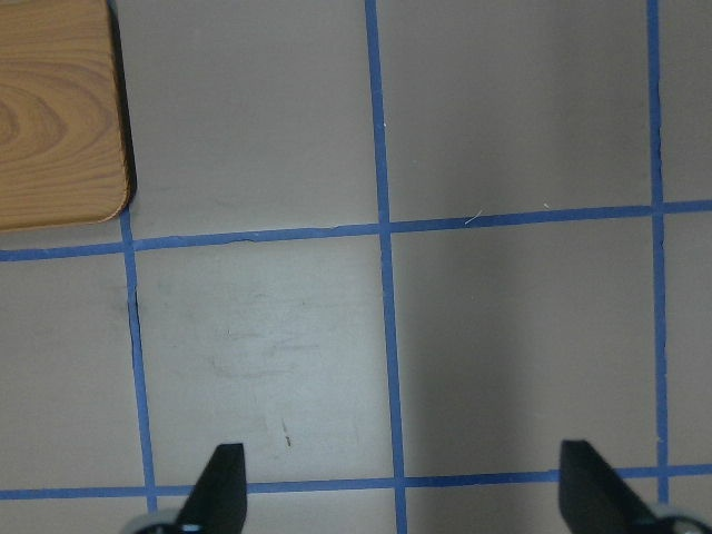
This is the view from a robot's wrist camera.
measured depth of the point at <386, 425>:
18.9 inches.
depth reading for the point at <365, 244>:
18.5 inches.
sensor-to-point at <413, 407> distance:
18.8 inches.
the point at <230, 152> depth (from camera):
18.5 inches.
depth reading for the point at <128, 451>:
19.5 inches.
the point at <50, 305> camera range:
19.3 inches.
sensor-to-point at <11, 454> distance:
19.8 inches.
